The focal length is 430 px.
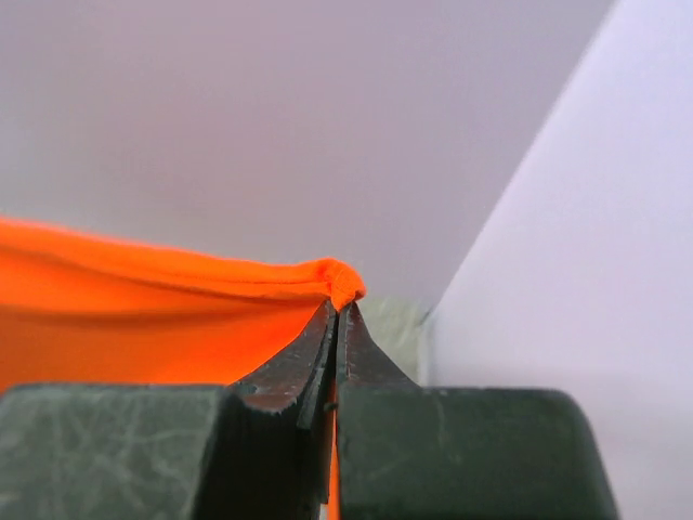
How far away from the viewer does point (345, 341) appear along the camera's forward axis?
0.103 metres

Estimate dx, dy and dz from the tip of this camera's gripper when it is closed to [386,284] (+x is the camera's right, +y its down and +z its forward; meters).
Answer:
(0.062, 0.030, 0.634)

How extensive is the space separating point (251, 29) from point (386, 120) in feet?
0.615

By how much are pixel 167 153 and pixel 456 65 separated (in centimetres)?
41.3

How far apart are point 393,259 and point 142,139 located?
42.6cm

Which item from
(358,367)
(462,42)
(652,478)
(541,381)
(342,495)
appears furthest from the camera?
(462,42)

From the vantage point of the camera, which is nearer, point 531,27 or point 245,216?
point 531,27

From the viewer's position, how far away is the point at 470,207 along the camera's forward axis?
24.82 inches

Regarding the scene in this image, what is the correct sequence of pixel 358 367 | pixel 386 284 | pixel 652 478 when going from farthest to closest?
pixel 386 284
pixel 652 478
pixel 358 367

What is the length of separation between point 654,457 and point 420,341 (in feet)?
1.684

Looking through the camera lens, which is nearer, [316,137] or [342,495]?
[342,495]

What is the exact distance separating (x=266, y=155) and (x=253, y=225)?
0.147m

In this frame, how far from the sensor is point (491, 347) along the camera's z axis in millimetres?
551

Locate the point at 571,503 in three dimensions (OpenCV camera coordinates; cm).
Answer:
(1.5, 1.7, 2.9)

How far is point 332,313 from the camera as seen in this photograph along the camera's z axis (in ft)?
0.421

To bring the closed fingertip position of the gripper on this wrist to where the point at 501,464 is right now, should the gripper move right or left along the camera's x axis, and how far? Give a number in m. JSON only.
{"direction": "right", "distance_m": 0.016}

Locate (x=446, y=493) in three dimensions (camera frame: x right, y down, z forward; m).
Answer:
(0.006, 0.016, 0.029)

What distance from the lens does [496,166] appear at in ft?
1.880

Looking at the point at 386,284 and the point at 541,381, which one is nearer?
the point at 541,381

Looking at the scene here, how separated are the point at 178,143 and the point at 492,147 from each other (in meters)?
0.430

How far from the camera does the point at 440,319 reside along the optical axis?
78.7 cm

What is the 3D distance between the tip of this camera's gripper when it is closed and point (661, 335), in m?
0.259

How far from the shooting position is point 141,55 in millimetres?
506

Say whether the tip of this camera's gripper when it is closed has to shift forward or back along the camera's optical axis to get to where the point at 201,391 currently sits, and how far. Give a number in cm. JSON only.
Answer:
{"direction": "back", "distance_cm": 11.5}

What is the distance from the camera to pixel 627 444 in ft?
0.987

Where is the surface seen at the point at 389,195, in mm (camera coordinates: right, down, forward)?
(50, -92, 630)

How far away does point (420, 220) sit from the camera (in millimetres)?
659
